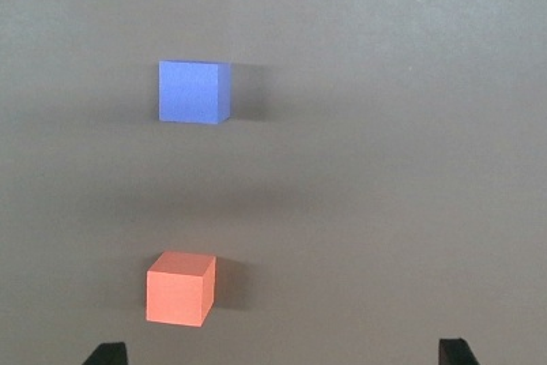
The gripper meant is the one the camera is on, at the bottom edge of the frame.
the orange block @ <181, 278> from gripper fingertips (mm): 432
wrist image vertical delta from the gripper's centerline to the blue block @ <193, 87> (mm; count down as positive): -86
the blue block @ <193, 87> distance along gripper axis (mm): 370
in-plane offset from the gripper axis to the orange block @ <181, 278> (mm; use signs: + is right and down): -134, 117
